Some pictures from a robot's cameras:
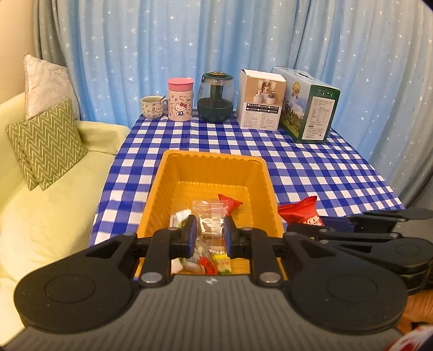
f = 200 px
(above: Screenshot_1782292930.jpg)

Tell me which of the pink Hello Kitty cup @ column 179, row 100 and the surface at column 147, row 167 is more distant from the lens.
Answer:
pink Hello Kitty cup @ column 179, row 100
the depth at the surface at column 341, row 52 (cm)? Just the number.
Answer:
66.9
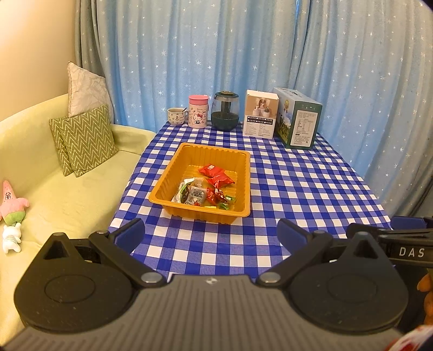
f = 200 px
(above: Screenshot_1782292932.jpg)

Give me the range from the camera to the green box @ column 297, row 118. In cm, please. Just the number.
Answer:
71.8
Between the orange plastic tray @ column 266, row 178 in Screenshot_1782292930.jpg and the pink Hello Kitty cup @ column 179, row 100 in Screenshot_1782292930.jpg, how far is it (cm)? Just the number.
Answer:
42.1
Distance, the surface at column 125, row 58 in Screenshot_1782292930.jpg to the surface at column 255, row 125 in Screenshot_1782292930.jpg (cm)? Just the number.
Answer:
75.7
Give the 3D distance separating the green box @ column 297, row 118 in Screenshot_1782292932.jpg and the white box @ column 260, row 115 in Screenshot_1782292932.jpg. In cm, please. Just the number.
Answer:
16.2
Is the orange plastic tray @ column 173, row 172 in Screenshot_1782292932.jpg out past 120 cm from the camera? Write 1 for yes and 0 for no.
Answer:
0
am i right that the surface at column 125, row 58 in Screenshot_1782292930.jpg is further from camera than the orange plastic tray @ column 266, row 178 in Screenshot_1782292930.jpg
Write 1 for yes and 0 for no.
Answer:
1
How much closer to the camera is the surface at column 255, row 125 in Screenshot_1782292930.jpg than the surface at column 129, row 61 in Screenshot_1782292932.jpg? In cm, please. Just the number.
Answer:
49.3
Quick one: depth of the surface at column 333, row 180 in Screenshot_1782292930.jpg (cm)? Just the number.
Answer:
48.8
